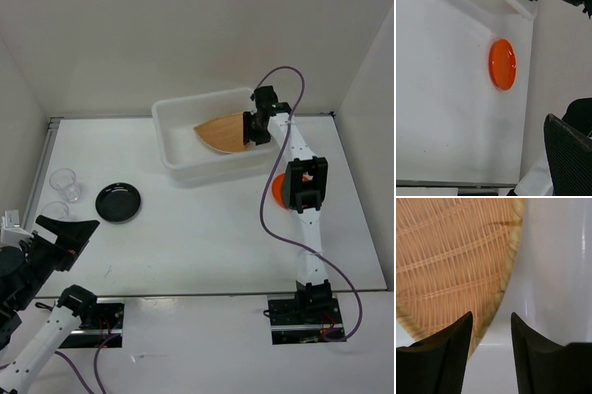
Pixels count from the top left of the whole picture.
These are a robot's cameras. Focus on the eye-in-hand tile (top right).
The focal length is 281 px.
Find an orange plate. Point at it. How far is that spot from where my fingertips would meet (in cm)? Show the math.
Where the fingertips would meet: at (466, 117), depth ~ 14.9 cm
Orange plate: at (503, 63), depth ~ 82.9 cm
Forward = object depth - fingertip depth = 82.9 - 14.9 = 68.0 cm
Right of the fingertips ~ 8.1 cm
Down from the fingertips ~ -8.2 cm
Distance = sqrt(forward**2 + right**2 + down**2) = sqrt(68.0**2 + 8.1**2 + (-8.2)**2) = 69.0 cm
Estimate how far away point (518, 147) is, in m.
0.924
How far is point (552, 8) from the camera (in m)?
1.094
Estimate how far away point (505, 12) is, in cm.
73.8
